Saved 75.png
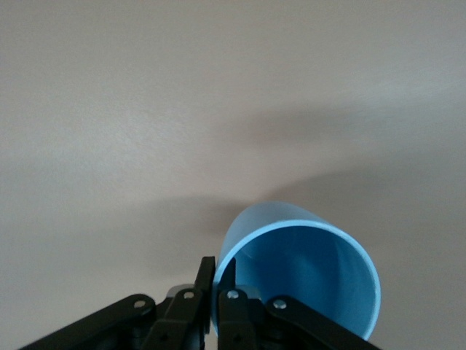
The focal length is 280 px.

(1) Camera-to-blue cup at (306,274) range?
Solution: About 202 millimeters
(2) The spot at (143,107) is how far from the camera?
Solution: About 250 millimeters
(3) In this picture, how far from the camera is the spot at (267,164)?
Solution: About 258 millimeters
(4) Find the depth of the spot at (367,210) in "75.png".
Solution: About 264 millimeters
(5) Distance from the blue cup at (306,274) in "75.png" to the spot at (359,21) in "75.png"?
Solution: About 214 millimeters
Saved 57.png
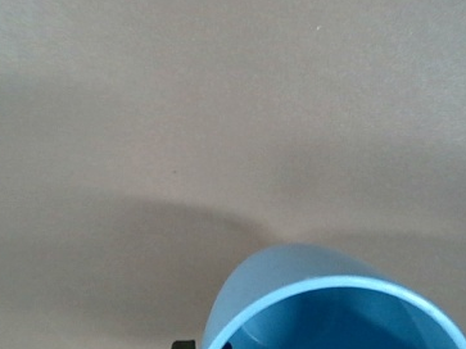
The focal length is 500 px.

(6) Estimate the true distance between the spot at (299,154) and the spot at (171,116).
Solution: About 62 millimeters
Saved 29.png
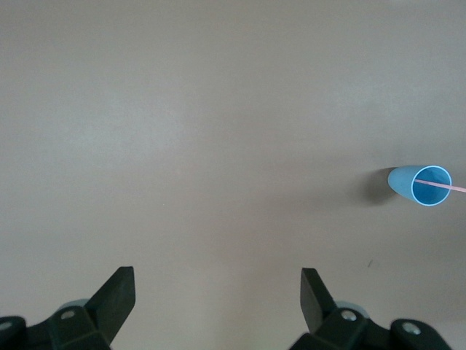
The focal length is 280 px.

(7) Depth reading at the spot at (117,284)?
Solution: About 132 millimeters
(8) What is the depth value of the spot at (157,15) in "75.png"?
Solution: About 239 millimeters
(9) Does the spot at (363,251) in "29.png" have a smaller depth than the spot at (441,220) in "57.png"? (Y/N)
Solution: N
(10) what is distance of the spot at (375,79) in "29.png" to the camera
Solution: About 600 millimeters
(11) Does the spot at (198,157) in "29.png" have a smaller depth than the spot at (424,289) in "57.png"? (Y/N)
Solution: N
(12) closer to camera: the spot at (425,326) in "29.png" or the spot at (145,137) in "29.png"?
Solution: The spot at (425,326) in "29.png"
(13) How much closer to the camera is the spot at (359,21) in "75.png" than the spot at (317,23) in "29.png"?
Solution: 344 millimeters
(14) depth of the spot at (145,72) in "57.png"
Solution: About 225 millimeters
